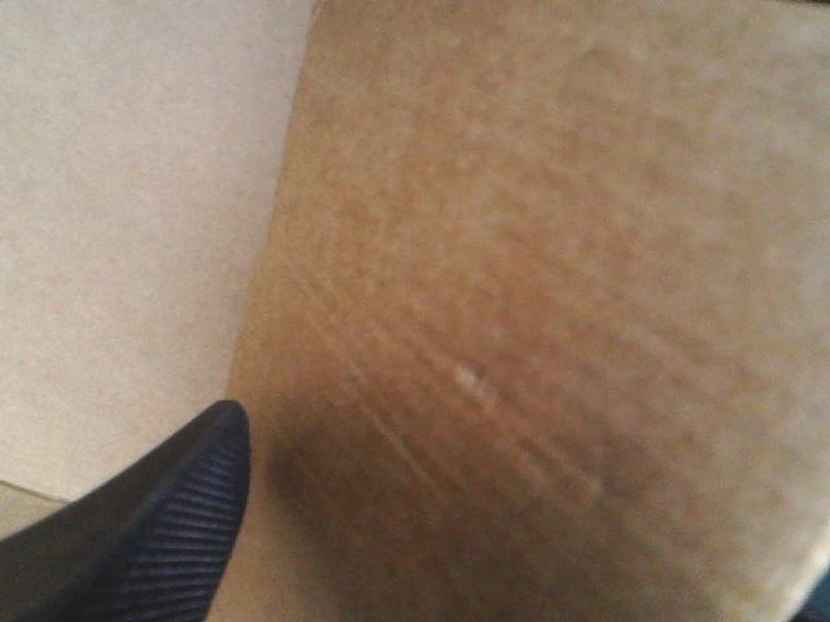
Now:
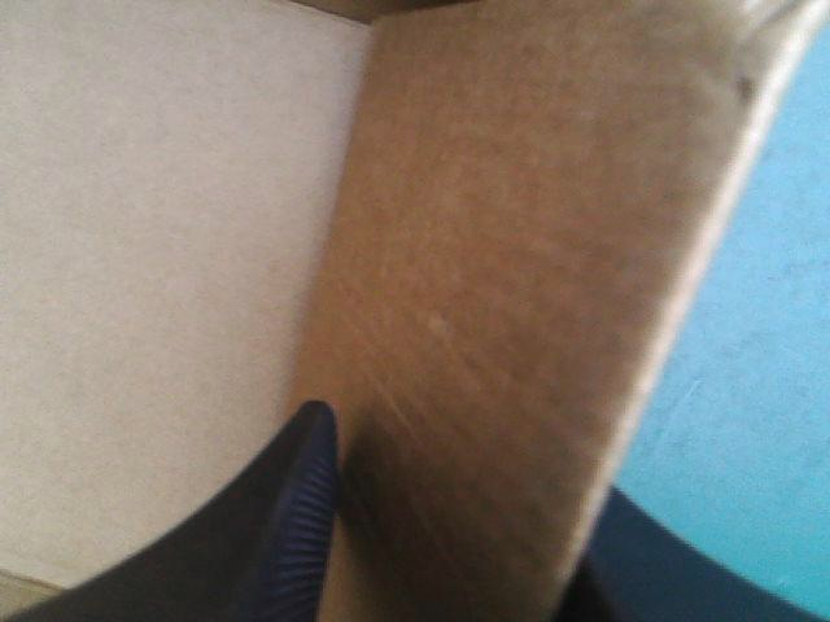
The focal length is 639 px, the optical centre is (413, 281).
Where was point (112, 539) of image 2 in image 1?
hidden
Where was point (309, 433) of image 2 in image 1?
on the gripper
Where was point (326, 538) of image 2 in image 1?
on the gripper
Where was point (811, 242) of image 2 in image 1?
out of view
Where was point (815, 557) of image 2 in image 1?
out of view
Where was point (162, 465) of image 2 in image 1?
hidden
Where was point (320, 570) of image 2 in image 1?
on the gripper
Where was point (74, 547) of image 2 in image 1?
hidden
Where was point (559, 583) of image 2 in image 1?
on the gripper
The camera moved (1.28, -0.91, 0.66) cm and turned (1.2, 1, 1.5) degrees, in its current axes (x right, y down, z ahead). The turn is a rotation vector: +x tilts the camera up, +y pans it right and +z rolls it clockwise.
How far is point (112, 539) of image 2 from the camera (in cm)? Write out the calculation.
In image 1: hidden, so can't triangulate
Depth by eye ~ 18.8 cm
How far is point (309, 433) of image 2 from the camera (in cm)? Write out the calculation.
In image 1: it moves with the camera, so can't triangulate
Depth by eye ~ 10.3 cm
